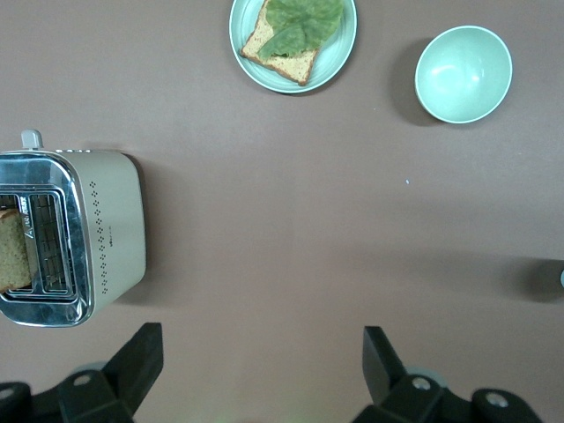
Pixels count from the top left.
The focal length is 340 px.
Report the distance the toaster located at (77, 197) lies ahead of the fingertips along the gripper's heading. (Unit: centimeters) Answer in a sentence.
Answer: Moving straight along its axis, the tool tip reaches the level of the toaster located at (77, 197) after 29.1 centimeters.
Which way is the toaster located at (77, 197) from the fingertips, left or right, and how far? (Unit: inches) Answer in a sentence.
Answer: The sideways correction needed to align the end effector with the toaster located at (77, 197) is 10.5 inches left.
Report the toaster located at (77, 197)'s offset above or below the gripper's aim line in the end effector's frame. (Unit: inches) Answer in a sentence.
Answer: The up/down offset of the toaster located at (77, 197) from the tool axis, in gripper coordinates, is 2.4 inches up.
